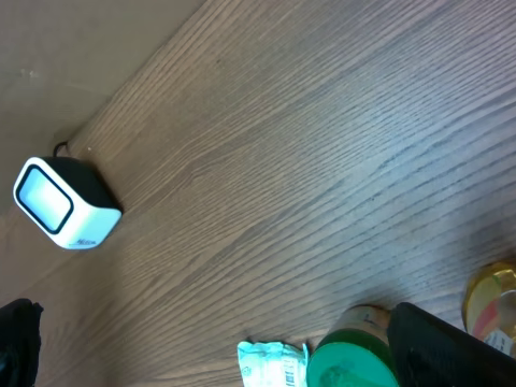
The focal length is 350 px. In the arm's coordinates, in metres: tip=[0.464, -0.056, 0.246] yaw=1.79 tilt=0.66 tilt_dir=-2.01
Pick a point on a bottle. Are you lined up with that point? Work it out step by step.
Bottle: at (511, 315)
Going straight down, the gripper lands at: (373, 222)
Offset right in the picture ~ 0.087 m
Offset up in the picture ~ -0.040 m
Picture right, in the arm's axes = (cos(yaw), sin(yaw)) = (cos(1.79), sin(1.79)) = (-0.217, 0.976)
Picture up, in the arm's axes = (-sin(yaw), cos(yaw)) = (-0.976, -0.217)
Move = offset right * picture right + offset up * picture up = 0.087 * (-0.217, 0.976) + (-0.040) * (-0.976, -0.217) = (0.020, 0.094) m
Target = tip + move = (0.464, -0.056) + (0.020, 0.094) = (0.484, 0.038) m
Distance to move = sqrt(0.020**2 + 0.094**2) = 0.096 m
Lined up (within 0.02 m)? 0.096 >= 0.02, so no
